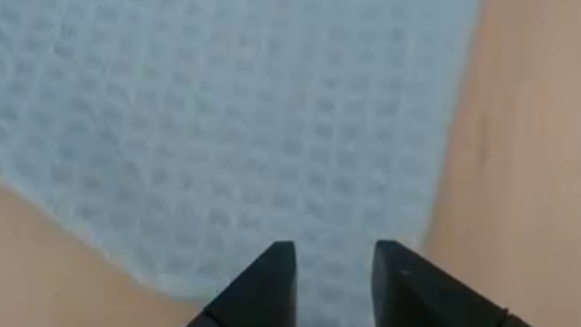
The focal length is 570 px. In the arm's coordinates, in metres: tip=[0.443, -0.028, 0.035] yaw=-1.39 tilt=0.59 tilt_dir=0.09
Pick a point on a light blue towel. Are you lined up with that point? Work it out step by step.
Light blue towel: pixel (160, 32)
Where the gripper would land: (306, 286)
Error right in the image ≈ -0.040 m
Error up in the image ≈ 0.070 m
Image right, in the arm's axes = (cos(yaw), sin(yaw)) = (cos(-1.39), sin(-1.39)) = (0.180, -0.984)
Image up, in the arm's axes = (-sin(yaw), cos(yaw)) = (0.984, 0.180)
Move = error right · image right + error up · image up = -0.040 · (0.180, -0.984) + 0.070 · (0.984, 0.180) = (0.062, 0.052) m
New position = tip + move = (0.443, -0.028) + (0.062, 0.052) = (0.505, 0.024) m
Length of the move = √(0.062² + 0.052²) = 0.081 m
Lined up (within 0.02 m)? 0.081 ≥ 0.02, so no
